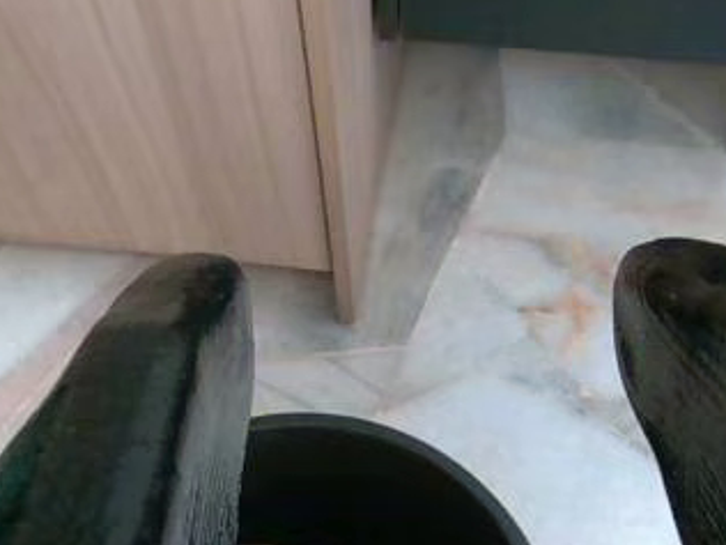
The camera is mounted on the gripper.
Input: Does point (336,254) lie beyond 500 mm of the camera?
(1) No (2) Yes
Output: (2)
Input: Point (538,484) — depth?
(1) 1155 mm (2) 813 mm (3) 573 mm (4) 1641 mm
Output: (2)
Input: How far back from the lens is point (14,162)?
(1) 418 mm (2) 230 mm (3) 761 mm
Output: (3)
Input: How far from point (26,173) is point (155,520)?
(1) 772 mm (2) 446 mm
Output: (1)
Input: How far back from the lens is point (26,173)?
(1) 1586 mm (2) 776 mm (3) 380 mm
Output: (2)
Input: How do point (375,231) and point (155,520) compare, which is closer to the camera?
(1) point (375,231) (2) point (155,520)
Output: (2)
